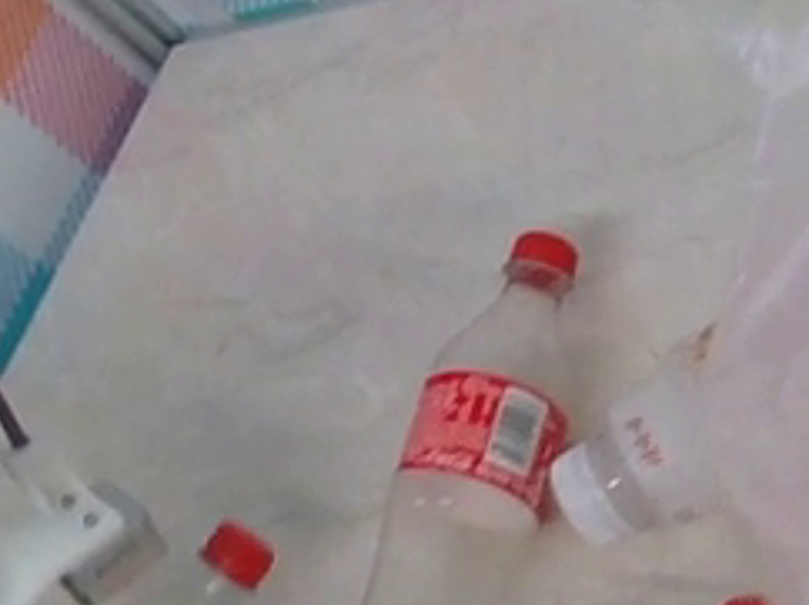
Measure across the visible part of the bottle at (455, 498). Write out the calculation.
Physical size ~ 6.0 cm
Edge pixels: (396, 478), (535, 525)
Size in pixels = sqrt((535 - 396)**2 + (525 - 478)**2) = 147 px
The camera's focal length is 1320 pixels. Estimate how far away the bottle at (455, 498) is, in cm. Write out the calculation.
Depth = focal length * physical size / size in pixels = 1320 * 6.0 / 147 = 53.9 cm
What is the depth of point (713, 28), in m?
0.64
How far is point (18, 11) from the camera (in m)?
0.96
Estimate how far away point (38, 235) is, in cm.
98.0
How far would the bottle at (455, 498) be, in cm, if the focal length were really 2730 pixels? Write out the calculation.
Depth = focal length * physical size / size in pixels = 2730 * 6.0 / 147 = 111.4 cm
